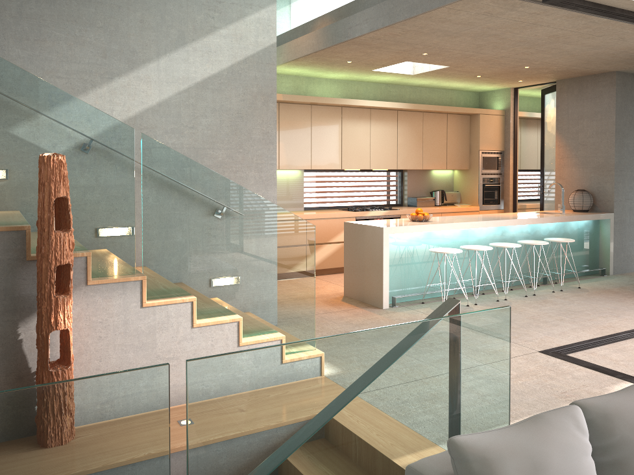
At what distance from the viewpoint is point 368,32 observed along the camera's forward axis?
5.78m

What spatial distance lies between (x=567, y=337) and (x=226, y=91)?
3.86m

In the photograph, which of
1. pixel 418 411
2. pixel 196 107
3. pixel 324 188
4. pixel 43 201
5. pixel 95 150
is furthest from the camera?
pixel 324 188

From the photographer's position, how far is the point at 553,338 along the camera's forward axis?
528 centimetres

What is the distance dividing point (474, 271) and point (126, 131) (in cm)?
498

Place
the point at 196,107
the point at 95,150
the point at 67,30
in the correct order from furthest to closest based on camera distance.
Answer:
the point at 196,107 > the point at 67,30 > the point at 95,150

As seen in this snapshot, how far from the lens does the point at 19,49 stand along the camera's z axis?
4353 millimetres

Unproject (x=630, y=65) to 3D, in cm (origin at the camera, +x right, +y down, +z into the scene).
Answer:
(425, -234, 759)

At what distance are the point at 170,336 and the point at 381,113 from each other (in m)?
6.03

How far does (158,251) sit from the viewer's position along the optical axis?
374 centimetres

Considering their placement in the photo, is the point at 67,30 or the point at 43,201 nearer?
the point at 43,201

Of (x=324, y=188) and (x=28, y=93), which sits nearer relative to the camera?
(x=28, y=93)

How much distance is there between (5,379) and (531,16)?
5036 mm

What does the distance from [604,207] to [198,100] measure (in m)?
6.29

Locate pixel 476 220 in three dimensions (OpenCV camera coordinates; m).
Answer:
(1.97, -0.21, 7.08)

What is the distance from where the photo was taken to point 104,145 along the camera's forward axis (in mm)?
3500

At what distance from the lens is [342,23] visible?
618cm

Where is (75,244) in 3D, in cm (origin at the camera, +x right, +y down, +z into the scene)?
(-146, 4, 348)

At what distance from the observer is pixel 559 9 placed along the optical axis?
16.1 feet

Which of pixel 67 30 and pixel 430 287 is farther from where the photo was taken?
pixel 430 287

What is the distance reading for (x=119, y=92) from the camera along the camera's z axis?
4.75m

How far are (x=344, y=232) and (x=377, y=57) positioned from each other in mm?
2261

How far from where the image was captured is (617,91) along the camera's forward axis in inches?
319
